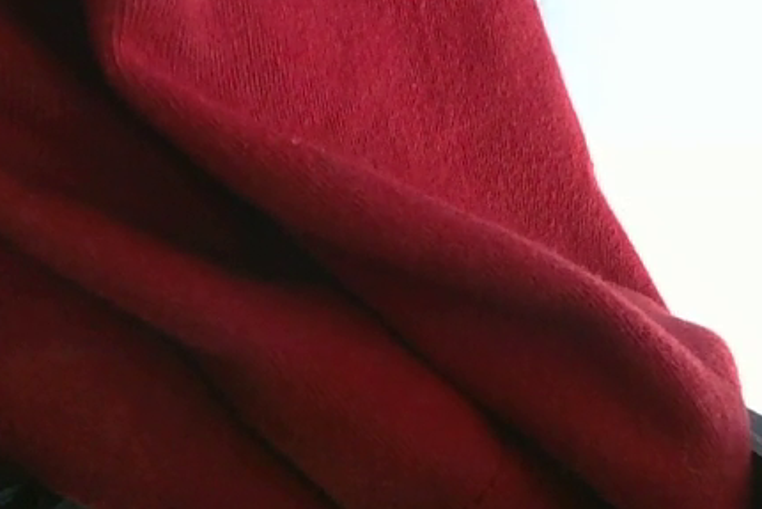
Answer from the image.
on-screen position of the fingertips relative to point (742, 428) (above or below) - above
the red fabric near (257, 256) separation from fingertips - 7.2 centimetres
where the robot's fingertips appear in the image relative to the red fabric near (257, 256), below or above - below
